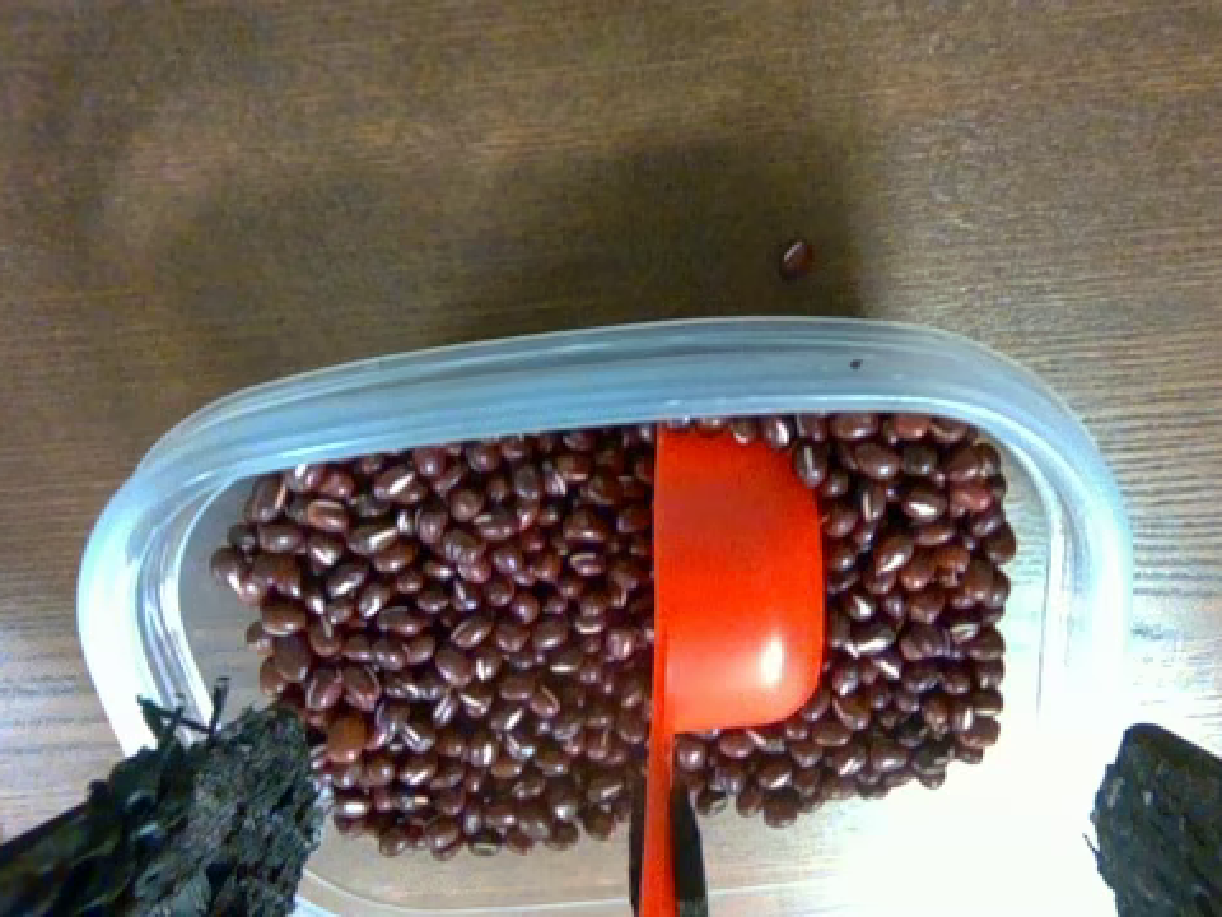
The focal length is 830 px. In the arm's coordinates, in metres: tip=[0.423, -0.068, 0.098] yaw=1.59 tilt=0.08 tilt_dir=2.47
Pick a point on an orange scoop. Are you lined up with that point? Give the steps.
Orange scoop: at (734, 508)
Going straight down, the gripper lands at: (705, 578)
Error right in the image ≈ 0.005 m
Error up in the image ≈ 0.009 m
Image right, in the arm's axes = (cos(yaw), sin(yaw)) = (cos(1.59), sin(1.59)) = (-0.019, 1.000)
Image up, in the arm's axes = (-sin(yaw), cos(yaw)) = (-1.000, -0.019)
Move = error right × image right + error up × image up = 0.005 × (-0.019, 1.000) + 0.009 × (-1.000, -0.019) = (-0.009, 0.005) m
New position = tip + move = (0.423, -0.068) + (-0.009, 0.005) = (0.414, -0.063) m
Distance to move = √((-0.009)² + 0.005²) = 0.010 m
Lined up (within 0.02 m)? 0.010 < 0.02, so yes
